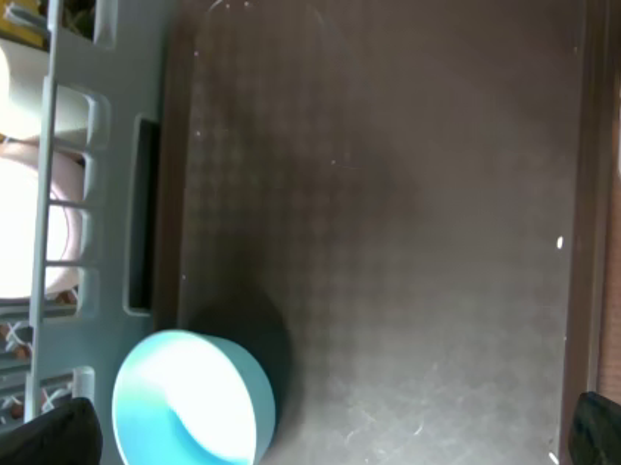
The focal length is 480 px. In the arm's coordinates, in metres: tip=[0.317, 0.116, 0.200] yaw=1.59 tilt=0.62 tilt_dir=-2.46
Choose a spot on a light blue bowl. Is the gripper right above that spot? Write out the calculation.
Light blue bowl: pixel (193, 395)
Spot straight below the gripper: (468, 338)
Offset right in the image: about -0.203 m
Offset up in the image: about -0.053 m
Image right, in the arm's axes = (cos(yaw), sin(yaw)) = (cos(1.59), sin(1.59)) = (-0.019, 1.000)
Image up, in the arm's axes = (-sin(yaw), cos(yaw)) = (-1.000, -0.019)
Move = offset right * image right + offset up * image up = -0.203 * (-0.019, 1.000) + (-0.053) * (-1.000, -0.019) = (0.057, -0.202) m
Target = tip + move = (0.317, 0.116) + (0.057, -0.202) = (0.374, -0.086) m
Length of the move = sqrt(0.057^2 + (-0.202)^2) = 0.210 m
Lined up (within 0.02 m)? 0.210 >= 0.02, so no
